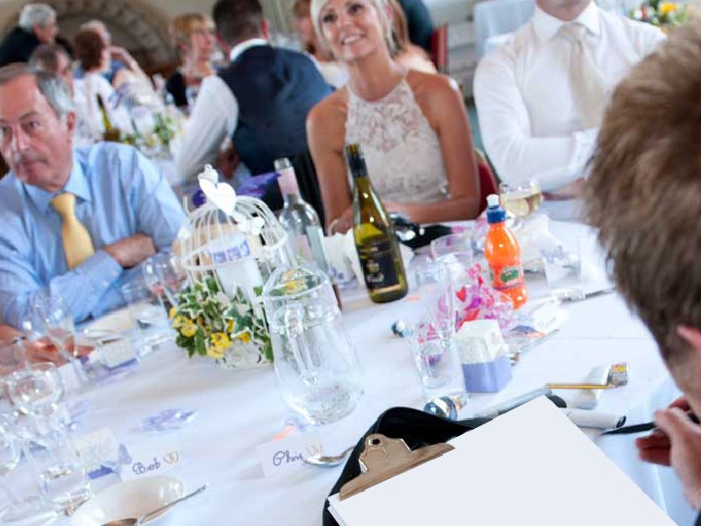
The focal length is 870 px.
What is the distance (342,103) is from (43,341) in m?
1.42

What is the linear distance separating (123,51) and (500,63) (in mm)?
5546

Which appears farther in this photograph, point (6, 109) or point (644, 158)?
point (6, 109)

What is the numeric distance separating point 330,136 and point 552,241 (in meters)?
1.42

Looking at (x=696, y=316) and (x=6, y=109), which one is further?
(x=6, y=109)

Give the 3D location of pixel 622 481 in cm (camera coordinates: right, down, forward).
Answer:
(32, 25, 99)

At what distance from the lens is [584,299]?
1656mm

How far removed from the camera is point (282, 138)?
13.1ft

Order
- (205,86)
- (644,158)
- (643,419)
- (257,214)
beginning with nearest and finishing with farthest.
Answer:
1. (644,158)
2. (643,419)
3. (257,214)
4. (205,86)

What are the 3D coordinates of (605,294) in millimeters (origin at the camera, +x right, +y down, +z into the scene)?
(496, 61, 1651)

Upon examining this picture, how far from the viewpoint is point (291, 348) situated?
1466 millimetres

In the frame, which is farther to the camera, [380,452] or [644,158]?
[380,452]

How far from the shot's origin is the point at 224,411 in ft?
5.24

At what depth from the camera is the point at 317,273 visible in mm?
1612

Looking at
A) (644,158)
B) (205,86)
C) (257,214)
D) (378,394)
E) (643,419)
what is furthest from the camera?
(205,86)

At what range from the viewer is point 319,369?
1.48 meters

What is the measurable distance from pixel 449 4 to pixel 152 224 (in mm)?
6654

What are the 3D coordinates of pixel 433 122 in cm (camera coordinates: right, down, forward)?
(28, -47, 289)

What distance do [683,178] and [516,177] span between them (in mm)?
2264

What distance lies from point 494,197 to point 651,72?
1070mm

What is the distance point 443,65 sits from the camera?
7.06m

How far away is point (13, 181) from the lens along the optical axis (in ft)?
9.28

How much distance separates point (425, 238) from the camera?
2177 millimetres
